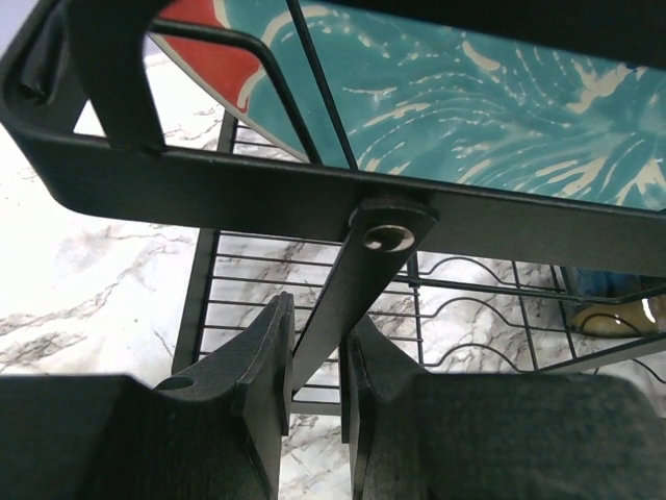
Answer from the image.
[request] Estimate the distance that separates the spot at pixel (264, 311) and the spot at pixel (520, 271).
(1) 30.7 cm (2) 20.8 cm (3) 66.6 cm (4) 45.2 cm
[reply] (1)
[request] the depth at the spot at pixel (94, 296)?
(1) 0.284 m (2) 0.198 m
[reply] (1)
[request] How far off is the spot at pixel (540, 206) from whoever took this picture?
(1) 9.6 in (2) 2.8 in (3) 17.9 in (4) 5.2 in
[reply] (2)
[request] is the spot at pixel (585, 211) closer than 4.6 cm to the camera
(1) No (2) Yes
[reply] (1)
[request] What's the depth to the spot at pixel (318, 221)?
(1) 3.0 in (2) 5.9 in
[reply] (1)
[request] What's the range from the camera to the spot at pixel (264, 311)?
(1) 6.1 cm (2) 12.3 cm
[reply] (2)
